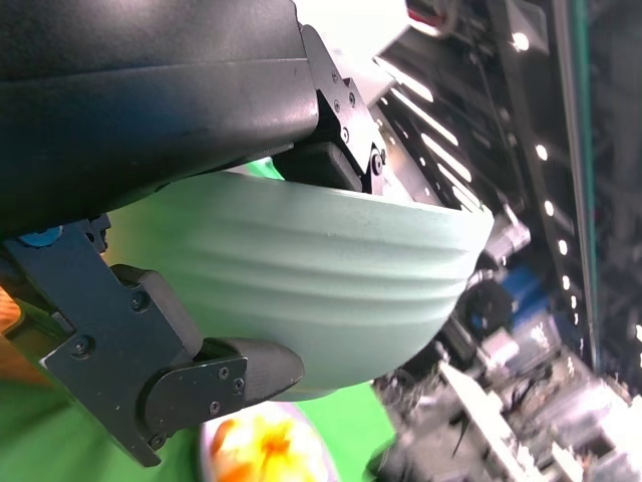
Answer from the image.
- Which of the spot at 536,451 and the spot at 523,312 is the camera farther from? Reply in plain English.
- Seen from the camera, of the spot at 536,451 and the spot at 523,312 the further one is the spot at 523,312.
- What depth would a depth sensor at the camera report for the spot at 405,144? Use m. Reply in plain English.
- The distance from the camera to the spot at 405,144 is 5.8m.
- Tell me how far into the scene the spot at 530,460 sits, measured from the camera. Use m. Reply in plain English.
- The estimated depth of the spot at 530,460 from the camera is 1.6m.
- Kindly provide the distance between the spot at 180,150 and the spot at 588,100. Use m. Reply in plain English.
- The spot at 588,100 lies at a distance from the spot at 180,150 of about 4.3m.
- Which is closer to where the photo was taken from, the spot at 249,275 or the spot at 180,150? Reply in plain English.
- Between the spot at 249,275 and the spot at 180,150, the one closer to the camera is the spot at 180,150.
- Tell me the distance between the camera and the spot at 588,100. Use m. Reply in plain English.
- In camera coordinates, the spot at 588,100 has a depth of 3.5m.
